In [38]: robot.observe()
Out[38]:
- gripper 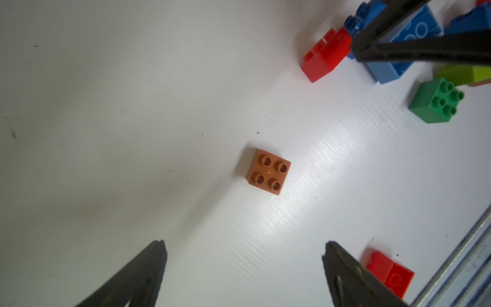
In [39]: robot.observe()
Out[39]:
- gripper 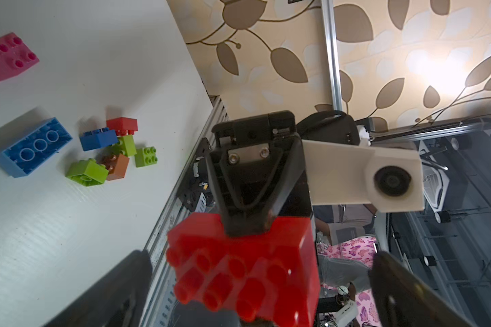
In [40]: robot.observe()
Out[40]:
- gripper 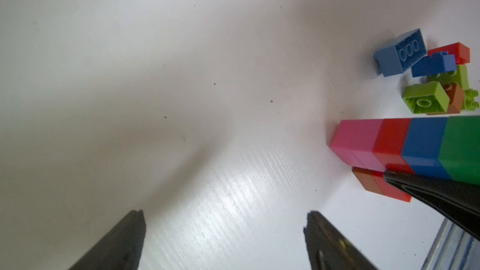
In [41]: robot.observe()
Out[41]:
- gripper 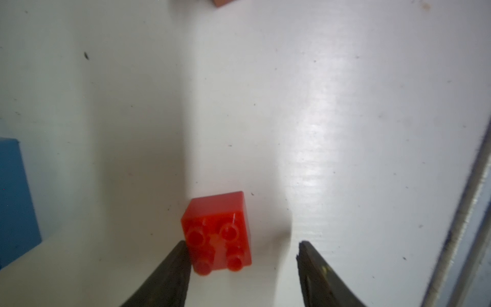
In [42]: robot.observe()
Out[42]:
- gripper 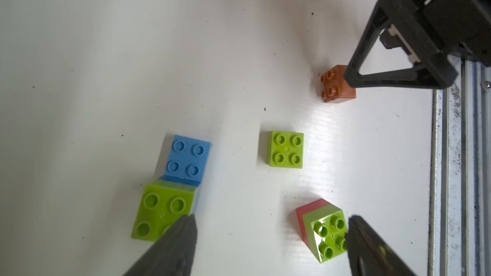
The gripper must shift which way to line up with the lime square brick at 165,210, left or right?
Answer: left
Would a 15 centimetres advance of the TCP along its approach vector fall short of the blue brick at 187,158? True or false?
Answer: false
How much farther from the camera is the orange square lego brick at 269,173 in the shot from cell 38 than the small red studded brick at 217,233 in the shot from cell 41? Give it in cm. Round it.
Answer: 7
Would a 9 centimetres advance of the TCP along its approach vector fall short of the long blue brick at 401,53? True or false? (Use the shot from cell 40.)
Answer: true
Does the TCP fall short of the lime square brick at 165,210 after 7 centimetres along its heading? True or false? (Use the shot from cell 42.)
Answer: false
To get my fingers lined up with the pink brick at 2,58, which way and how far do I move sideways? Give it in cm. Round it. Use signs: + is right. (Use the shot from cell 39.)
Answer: -25
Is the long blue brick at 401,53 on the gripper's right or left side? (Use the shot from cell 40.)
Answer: right
